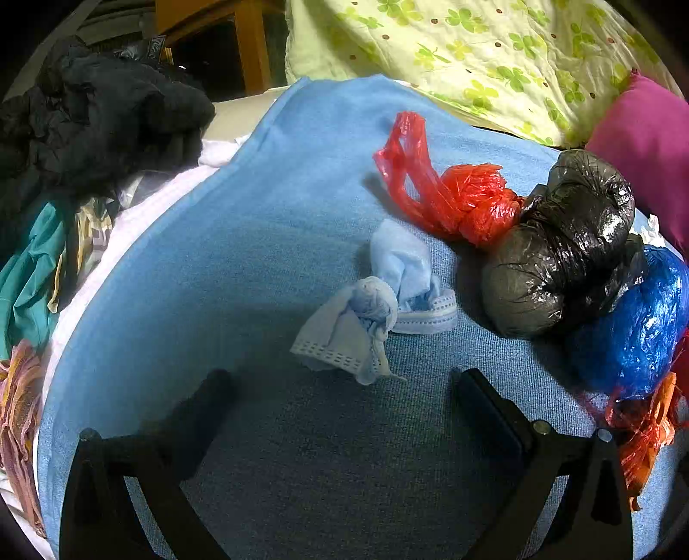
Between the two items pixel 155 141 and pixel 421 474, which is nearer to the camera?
pixel 421 474

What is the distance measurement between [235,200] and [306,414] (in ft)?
0.692

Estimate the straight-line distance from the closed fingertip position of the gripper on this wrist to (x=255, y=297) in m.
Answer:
0.061

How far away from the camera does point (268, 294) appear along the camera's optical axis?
14.3 cm

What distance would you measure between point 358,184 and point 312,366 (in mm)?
176

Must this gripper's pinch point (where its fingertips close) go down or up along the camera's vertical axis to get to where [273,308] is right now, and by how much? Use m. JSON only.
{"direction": "up", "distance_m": 0.028}

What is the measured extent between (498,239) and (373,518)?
0.146 m

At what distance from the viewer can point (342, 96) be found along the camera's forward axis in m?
0.350

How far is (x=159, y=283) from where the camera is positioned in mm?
160

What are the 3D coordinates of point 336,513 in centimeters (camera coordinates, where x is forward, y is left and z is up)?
(7.1, 0.3, -7.8)

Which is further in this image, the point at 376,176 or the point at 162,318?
the point at 376,176

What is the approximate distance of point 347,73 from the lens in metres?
0.595

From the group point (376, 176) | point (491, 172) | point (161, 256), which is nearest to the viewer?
point (491, 172)

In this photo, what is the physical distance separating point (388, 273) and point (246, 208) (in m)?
0.158

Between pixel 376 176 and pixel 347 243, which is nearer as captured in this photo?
pixel 347 243

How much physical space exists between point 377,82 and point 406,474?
532 mm

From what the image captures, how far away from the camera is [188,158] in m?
0.365

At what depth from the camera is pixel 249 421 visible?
97 mm

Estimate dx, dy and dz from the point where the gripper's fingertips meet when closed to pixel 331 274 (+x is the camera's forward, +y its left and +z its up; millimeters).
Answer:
(18, 6, 46)

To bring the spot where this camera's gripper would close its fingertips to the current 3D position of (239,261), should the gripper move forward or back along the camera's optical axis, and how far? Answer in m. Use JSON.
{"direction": "forward", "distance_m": 0.035}

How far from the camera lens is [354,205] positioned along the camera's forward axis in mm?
198

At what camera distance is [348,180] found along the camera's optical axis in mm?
231

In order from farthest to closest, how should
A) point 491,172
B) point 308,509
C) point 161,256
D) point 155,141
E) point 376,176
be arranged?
point 155,141
point 376,176
point 161,256
point 491,172
point 308,509

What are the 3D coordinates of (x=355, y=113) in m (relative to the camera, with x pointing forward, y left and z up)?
(0.347, -0.019, 0.286)

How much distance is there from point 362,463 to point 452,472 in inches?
1.37

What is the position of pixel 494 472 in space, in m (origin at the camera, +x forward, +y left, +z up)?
(0.072, -0.058, -0.068)

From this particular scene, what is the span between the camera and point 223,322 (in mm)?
132
